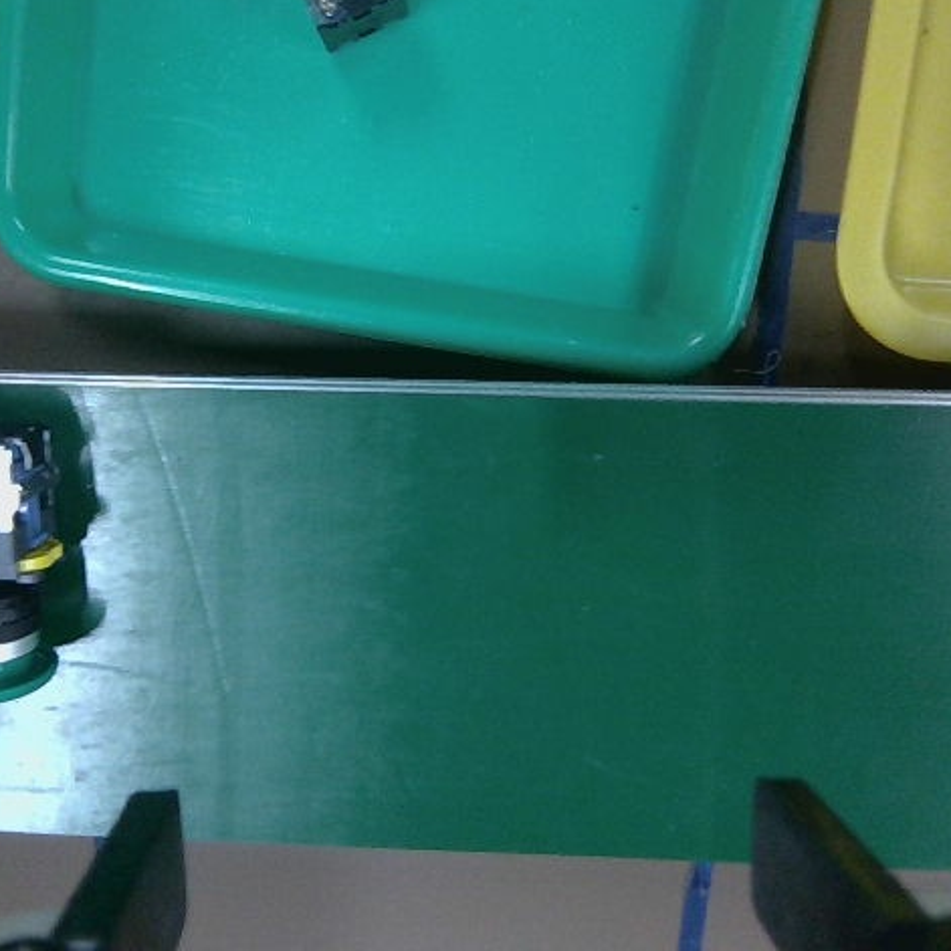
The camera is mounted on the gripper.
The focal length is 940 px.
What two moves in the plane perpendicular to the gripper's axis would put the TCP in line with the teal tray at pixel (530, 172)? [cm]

To center the teal tray at pixel (530, 172) on the tool axis, the gripper moves 3.4 centimetres right and 13.9 centimetres up.

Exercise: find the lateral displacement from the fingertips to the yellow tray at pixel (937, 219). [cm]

It comes to 17.0 centimetres right.

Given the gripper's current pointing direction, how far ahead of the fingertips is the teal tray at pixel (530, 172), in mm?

Roughly 174 millimetres.

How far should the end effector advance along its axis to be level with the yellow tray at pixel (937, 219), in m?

The yellow tray at pixel (937, 219) is 0.169 metres ahead.

